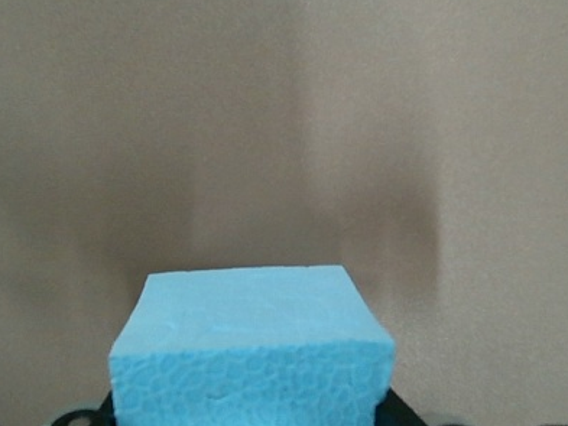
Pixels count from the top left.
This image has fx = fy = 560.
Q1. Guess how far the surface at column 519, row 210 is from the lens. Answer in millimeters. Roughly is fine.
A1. 171 mm

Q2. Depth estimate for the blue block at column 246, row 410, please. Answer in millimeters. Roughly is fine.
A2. 120 mm

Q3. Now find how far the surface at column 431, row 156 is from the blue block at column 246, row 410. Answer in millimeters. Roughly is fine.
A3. 93 mm

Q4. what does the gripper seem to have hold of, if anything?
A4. a light blue foam-like block

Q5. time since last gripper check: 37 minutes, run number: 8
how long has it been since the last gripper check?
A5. it's been 37 minutes since the last gripper check.

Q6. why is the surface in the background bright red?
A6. it isn't red, it's a greyish beige

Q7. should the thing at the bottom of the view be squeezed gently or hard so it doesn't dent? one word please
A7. gently

